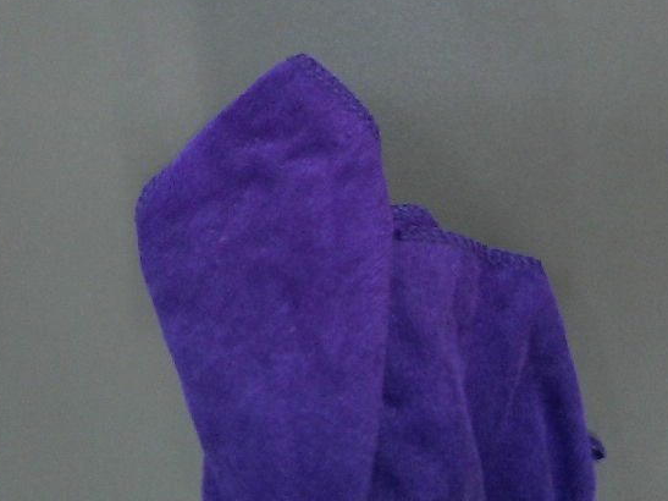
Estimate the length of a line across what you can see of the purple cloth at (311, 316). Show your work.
Real span ≈ 12.3 cm
Opposite edges: (171, 354), (533, 258)
Span in pixels = √((533 − 171)² + (354 − 258)²) = 375 px
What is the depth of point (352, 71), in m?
0.199
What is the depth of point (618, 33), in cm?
19.1
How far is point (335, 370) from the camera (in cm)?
14.9
